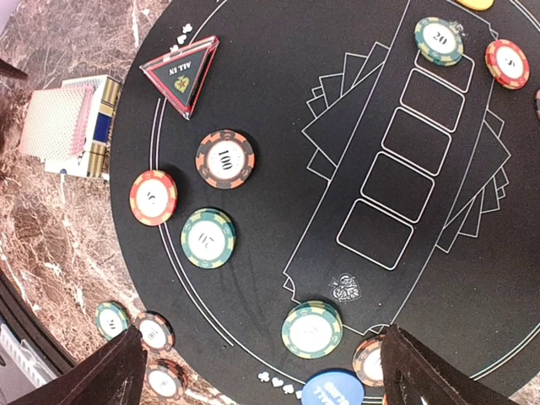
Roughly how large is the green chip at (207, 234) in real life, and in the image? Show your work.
Real size ≈ 4.2 cm
Endpoints: (207, 208), (207, 268)
Size in the image = 268 - 208 = 60 px
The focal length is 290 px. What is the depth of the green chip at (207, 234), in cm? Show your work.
Depth = focal length × real size / size in the image = 290 × 4.2 / 60 = 20.3 cm
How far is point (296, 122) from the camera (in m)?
0.192
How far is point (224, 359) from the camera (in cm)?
20.2
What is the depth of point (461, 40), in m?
0.166
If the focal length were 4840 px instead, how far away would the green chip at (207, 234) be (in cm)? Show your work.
Depth = focal length × real size / size in the image = 4840 × 4.2 / 60 = 338.8 cm
